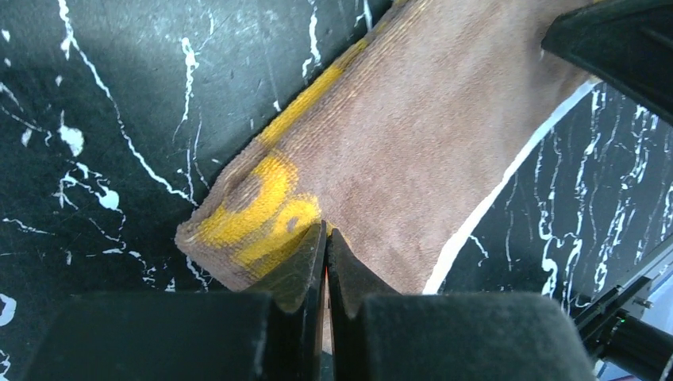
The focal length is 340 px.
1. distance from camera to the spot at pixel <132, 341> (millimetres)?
31 millimetres.
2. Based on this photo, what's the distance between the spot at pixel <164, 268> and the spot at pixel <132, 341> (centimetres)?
11.2 centimetres.
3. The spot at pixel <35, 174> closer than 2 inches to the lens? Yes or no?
No.
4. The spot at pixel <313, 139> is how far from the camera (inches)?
5.2 inches.
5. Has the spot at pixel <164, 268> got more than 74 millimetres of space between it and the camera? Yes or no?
Yes.
